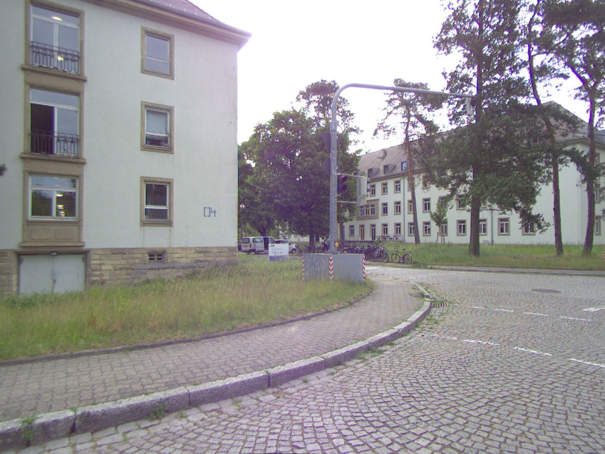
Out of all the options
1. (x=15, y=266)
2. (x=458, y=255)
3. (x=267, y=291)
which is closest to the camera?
(x=267, y=291)

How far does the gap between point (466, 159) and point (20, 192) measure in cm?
2235

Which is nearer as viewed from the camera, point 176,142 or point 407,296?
point 407,296

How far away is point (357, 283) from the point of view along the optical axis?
35.6 ft

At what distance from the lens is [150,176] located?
17464mm

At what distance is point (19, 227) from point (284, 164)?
23589 millimetres

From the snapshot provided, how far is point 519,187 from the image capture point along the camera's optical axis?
796 inches

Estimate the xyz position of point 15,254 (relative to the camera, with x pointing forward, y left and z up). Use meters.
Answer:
(14.91, 11.84, -1.08)

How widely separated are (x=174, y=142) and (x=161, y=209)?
4.30 m

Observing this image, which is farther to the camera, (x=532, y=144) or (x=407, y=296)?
(x=532, y=144)

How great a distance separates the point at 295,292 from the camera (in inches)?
345

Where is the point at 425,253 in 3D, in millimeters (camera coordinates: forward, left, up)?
(24697, -8050, -1679)

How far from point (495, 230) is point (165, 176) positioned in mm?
44552

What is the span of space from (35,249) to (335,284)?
13.3m

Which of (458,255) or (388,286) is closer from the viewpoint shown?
(388,286)

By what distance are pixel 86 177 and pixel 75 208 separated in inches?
53.8

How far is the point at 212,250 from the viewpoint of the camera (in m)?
19.1

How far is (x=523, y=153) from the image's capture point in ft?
70.3

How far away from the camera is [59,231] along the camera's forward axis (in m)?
15.4

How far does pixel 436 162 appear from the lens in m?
26.2

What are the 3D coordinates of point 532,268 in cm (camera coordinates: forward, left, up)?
(1822, -1099, -191)

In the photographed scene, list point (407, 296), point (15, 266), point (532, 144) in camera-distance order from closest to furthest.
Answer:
point (407, 296) < point (15, 266) < point (532, 144)

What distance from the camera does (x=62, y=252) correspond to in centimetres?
1581
